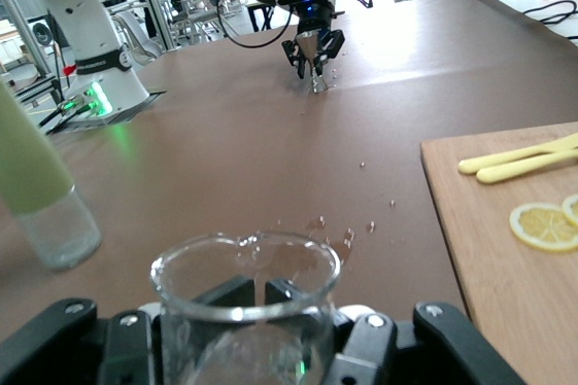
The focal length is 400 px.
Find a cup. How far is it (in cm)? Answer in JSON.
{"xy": [255, 274], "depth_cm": 14.1}
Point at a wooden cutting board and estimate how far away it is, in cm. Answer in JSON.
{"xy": [543, 307], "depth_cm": 27.8}
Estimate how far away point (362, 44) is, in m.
1.056
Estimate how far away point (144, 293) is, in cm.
40.8
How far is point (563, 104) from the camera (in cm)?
55.1
